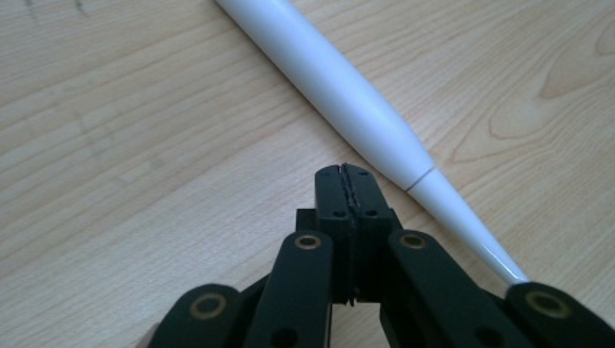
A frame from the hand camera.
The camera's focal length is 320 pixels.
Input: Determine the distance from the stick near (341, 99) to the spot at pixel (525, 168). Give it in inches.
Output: My estimate is 3.8 in.
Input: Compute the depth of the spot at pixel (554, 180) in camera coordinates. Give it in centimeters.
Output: The spot at pixel (554, 180) sits about 15.0 cm away.
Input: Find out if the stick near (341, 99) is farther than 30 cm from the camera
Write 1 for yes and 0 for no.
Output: 0
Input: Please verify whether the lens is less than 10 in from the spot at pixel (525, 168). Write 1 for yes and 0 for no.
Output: 1
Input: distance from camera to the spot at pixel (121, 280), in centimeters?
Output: That's 11.6 cm.
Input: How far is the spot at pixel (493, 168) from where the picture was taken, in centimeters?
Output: 14.9 cm, roughly.
